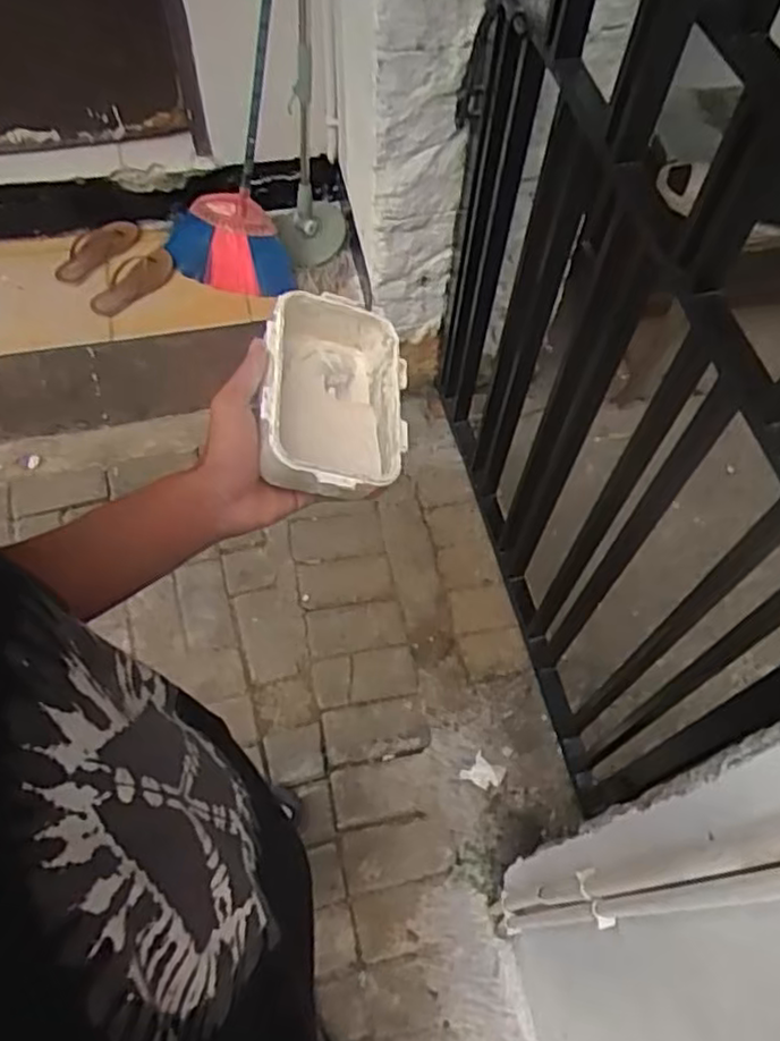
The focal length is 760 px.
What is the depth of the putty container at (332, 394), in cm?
55.2
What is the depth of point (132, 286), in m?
1.686
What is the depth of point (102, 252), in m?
1.716
